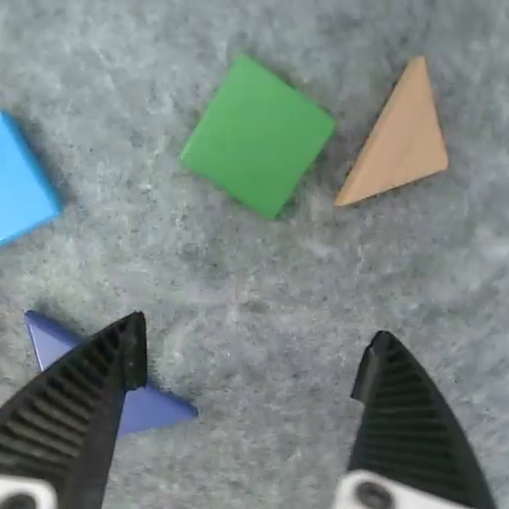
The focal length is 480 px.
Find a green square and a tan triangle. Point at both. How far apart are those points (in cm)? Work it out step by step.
Green square: at (257, 135), depth ~ 14.9 cm
Tan triangle: at (398, 137), depth ~ 15.2 cm
Offset in the image plane ~ 4.5 cm
Depth offset = 15.2 - 14.9 = 0.3 cm
Total distance = sqrt(offset in the image plane**2 + depth offset**2) = sqrt(4.5**2 + 0.3**2) = 4.5 cm
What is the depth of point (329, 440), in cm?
18.2
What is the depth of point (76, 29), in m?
0.149
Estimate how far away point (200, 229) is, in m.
0.163
